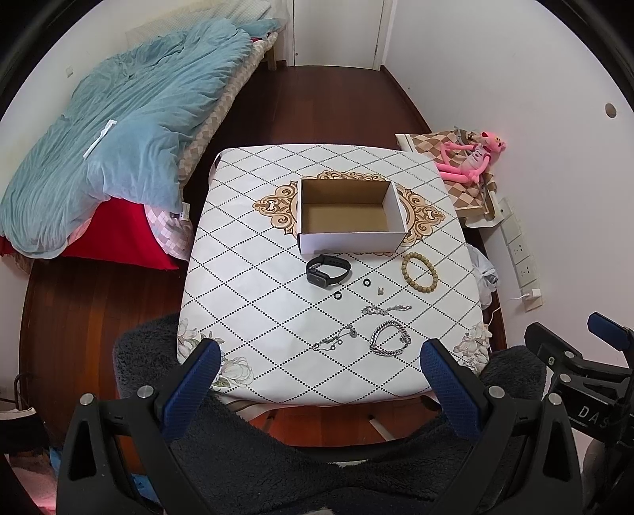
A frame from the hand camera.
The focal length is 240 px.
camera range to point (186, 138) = 504 mm
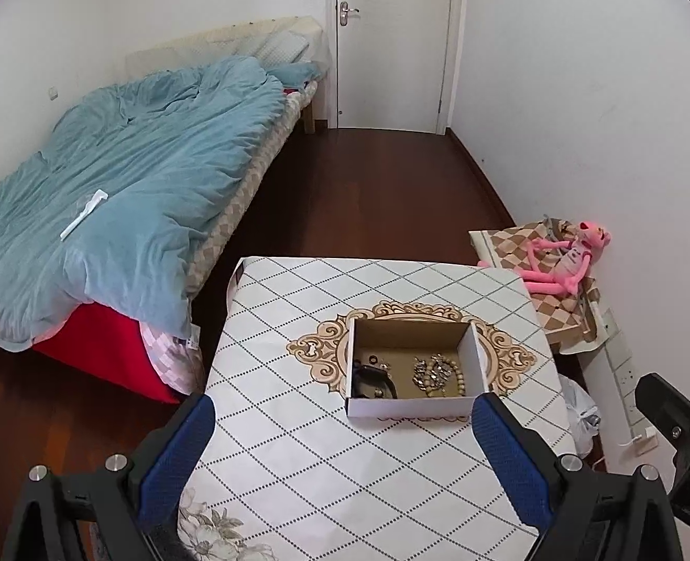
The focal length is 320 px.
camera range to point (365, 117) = 2280 mm
